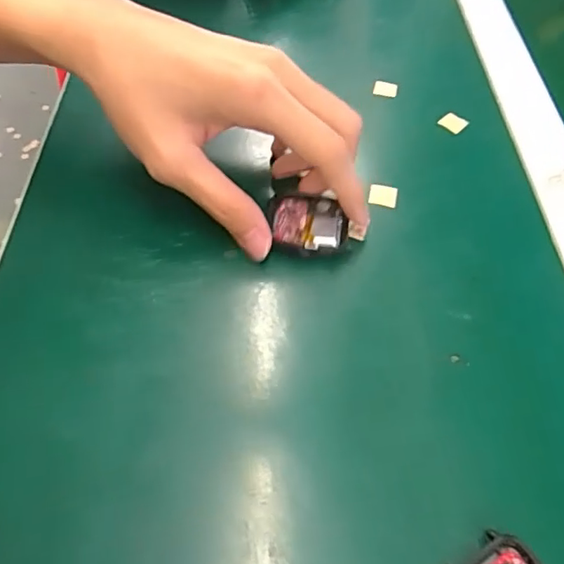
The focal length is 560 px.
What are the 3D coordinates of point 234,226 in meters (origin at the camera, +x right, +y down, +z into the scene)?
(-0.024, -0.029, 0.285)

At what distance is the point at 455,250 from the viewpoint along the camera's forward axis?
318 millimetres

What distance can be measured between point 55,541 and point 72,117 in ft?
0.762

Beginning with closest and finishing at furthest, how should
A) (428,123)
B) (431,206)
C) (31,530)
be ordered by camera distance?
(31,530) → (431,206) → (428,123)

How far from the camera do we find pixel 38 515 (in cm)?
23.4

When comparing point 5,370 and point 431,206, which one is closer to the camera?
point 5,370

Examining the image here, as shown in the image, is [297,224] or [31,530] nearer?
[31,530]

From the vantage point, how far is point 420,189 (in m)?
0.340

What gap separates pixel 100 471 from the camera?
0.244 m

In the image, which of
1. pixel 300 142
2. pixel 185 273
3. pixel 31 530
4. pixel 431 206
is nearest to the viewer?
pixel 31 530

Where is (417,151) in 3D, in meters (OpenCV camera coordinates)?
(0.089, -0.087, 0.361)

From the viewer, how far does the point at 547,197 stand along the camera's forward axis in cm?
33.8

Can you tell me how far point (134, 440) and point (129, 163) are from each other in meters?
0.160

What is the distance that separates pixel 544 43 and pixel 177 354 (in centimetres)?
123.1

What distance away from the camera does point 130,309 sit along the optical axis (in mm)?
276

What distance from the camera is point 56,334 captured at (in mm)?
264

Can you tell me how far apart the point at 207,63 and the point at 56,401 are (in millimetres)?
165

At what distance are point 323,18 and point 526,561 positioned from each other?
1.268 ft

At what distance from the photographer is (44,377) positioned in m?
0.252

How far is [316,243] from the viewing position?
0.968 ft

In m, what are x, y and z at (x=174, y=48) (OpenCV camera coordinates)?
(-0.051, -0.111, 0.256)

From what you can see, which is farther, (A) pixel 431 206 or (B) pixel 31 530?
(A) pixel 431 206

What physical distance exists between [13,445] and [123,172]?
0.157m
